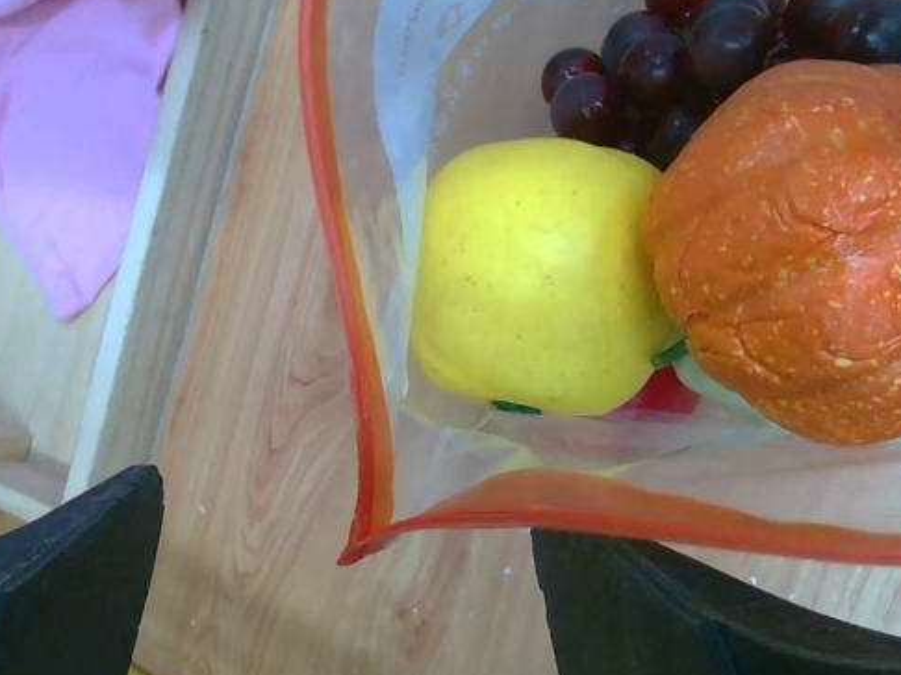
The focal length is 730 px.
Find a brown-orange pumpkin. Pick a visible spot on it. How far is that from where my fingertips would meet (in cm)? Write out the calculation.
Where the fingertips would meet: at (343, 488), depth ≈ 14.9 cm
Brown-orange pumpkin: at (786, 223), depth ≈ 12.7 cm
Forward = object depth - fingertip depth = 12.7 - 14.9 = -2.2 cm
Right of the fingertips ≈ 7.9 cm
Down from the fingertips ≈ -4.9 cm
Straight-line distance = sqrt(forward^2 + right^2 + down^2) = sqrt((-2.2)^2 + 7.9^2 + (-4.9)^2) = 9.6 cm
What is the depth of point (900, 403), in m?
0.131
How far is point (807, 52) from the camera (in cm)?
18.2
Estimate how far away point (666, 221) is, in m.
0.149
